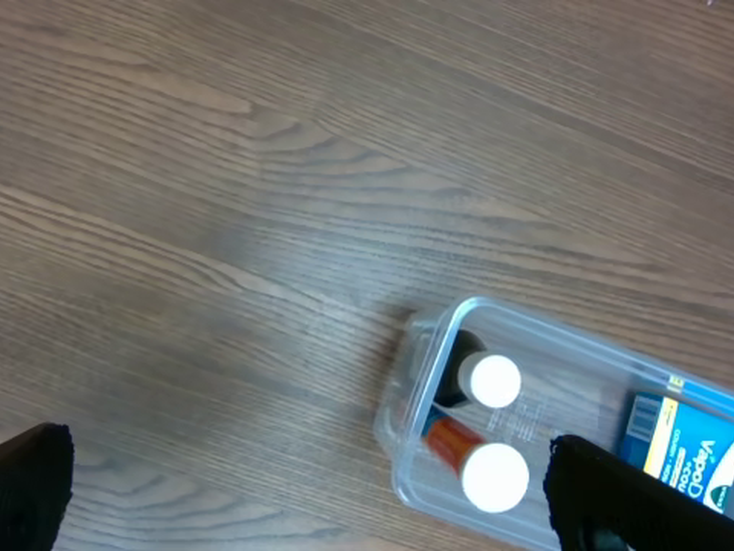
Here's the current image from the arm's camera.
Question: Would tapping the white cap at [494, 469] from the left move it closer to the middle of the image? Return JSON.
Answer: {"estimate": "no"}

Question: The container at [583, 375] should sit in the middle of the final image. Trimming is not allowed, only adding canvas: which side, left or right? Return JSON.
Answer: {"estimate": "right"}

